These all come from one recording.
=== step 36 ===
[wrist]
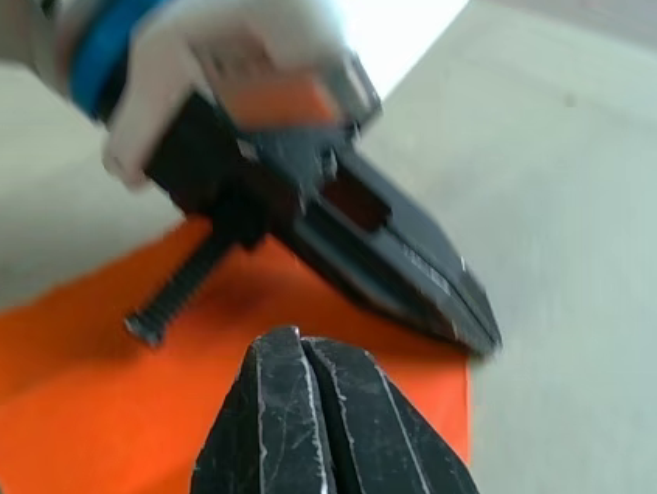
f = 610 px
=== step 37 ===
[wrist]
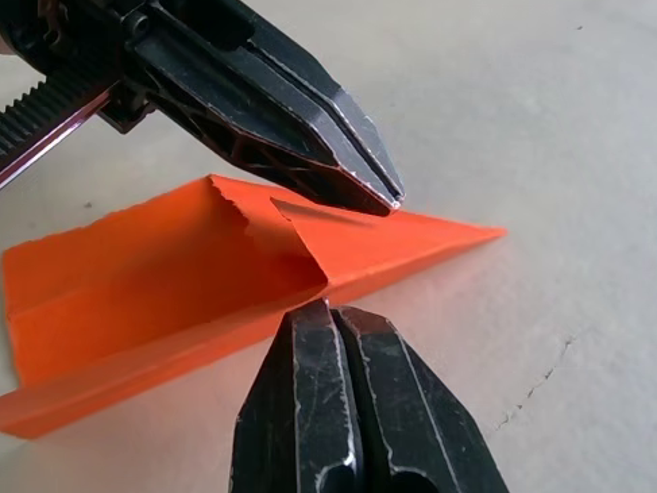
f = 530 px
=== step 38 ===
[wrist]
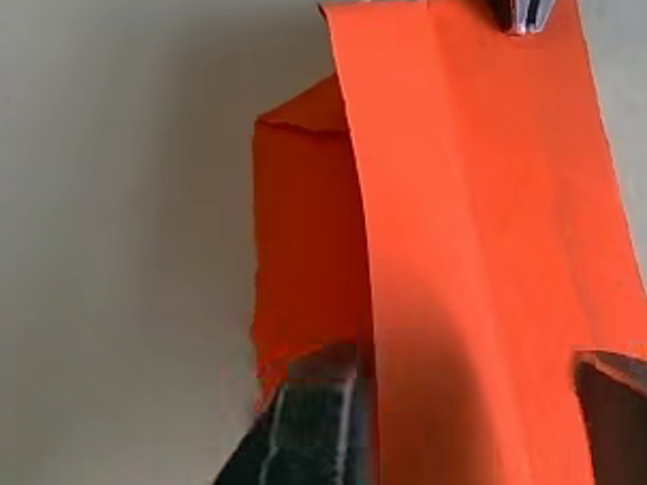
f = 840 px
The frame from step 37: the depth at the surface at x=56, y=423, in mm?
136

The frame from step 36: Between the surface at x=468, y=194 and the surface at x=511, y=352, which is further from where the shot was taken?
surface at x=468, y=194

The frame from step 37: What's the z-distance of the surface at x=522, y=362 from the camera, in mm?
145

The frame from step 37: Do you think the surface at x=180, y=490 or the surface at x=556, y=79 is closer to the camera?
surface at x=180, y=490

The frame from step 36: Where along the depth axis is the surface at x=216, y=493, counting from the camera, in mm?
63

